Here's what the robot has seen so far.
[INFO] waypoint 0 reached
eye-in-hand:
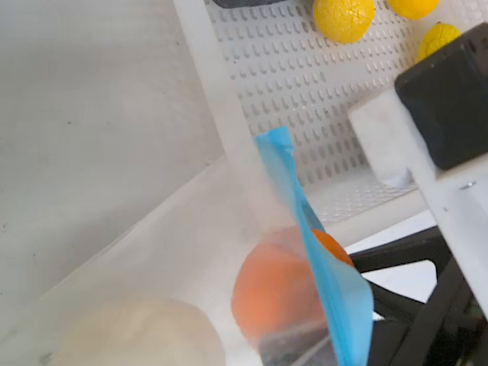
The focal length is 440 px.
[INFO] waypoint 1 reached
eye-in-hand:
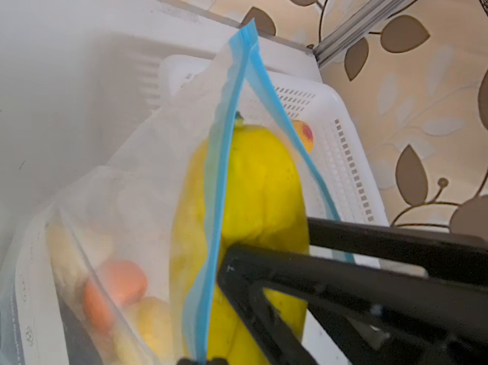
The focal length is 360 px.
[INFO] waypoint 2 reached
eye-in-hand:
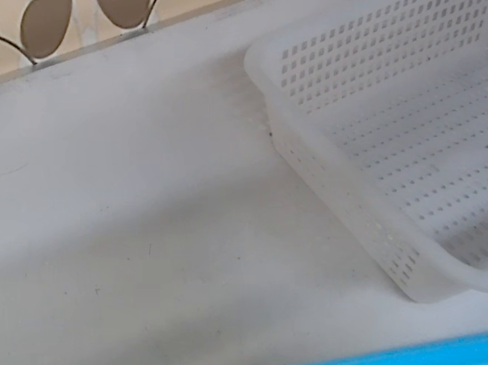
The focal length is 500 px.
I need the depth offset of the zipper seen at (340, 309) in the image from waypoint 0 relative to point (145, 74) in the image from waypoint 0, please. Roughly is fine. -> Around -26 cm.
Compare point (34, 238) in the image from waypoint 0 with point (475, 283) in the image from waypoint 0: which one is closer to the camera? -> Point (475, 283) in the image from waypoint 0.
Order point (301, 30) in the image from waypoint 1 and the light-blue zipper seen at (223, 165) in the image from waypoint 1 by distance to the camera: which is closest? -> The light-blue zipper seen at (223, 165) in the image from waypoint 1.
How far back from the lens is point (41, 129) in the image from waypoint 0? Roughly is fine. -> Around 32 cm.
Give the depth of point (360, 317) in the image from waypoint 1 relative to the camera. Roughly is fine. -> Around 10 cm.
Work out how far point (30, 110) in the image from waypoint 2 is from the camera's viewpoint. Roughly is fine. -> Around 56 cm.
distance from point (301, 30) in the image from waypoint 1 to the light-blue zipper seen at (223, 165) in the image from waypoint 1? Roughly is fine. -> Around 77 cm.
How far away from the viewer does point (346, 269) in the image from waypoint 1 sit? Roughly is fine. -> Around 10 cm.
